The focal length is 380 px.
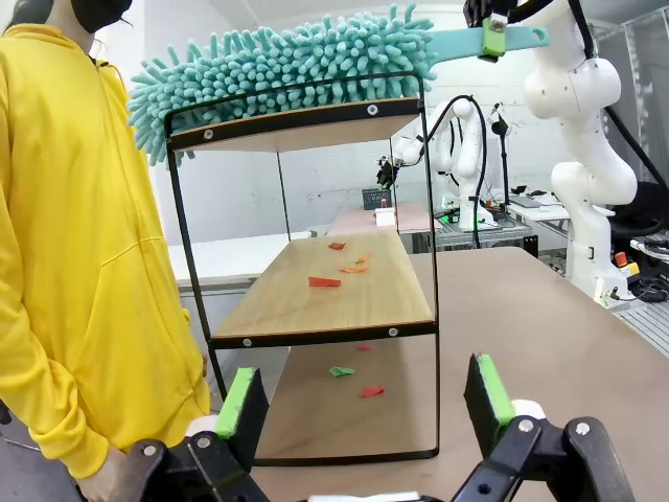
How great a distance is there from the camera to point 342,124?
0.278 m

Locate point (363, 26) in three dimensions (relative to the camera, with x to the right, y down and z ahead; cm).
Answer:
(2.4, -19.8, 28.5)

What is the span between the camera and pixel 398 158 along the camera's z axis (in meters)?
2.066

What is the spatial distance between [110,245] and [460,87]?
3.630 metres

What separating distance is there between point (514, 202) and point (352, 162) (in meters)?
1.664

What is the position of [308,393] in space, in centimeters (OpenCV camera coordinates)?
(-3.6, 18.6, 49.1)

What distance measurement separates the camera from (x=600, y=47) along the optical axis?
307.1 cm

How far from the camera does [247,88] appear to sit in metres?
0.295

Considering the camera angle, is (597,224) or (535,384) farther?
(597,224)

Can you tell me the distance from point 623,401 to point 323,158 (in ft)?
11.140

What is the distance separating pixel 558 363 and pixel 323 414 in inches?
13.43

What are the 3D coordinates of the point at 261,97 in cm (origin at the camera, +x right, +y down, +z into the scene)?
(-6.2, -13.3, 29.5)

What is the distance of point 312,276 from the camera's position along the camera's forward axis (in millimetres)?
462

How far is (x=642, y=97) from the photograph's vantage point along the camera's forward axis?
2.588 m

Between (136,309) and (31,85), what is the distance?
0.319m

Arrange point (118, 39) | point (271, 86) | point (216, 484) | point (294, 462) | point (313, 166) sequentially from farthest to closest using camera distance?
point (313, 166), point (118, 39), point (294, 462), point (271, 86), point (216, 484)

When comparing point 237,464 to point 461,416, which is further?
point 461,416

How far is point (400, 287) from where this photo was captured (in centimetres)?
39.0

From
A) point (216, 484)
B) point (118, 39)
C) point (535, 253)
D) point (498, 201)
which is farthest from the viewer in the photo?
point (498, 201)

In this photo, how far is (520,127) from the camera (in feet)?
10.878

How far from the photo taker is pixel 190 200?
2233 mm

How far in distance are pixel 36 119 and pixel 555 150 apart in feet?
13.474

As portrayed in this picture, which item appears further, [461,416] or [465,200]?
[465,200]
